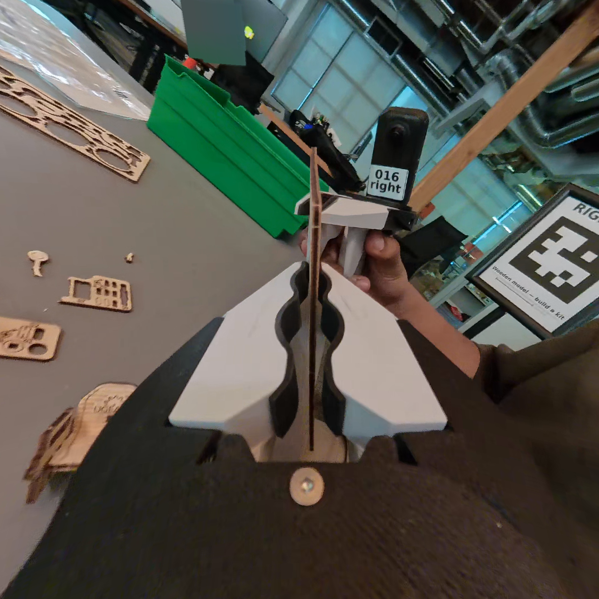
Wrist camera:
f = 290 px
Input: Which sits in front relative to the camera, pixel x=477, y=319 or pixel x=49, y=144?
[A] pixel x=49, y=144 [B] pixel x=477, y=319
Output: [A]
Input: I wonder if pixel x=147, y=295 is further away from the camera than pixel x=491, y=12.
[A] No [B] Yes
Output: [A]
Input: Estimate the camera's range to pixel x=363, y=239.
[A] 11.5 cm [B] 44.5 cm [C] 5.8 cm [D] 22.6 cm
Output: [D]
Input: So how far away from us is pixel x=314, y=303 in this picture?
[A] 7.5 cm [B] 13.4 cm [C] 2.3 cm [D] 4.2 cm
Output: [B]
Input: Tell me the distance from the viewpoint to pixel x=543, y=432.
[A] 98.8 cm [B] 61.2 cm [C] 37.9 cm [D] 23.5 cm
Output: [D]
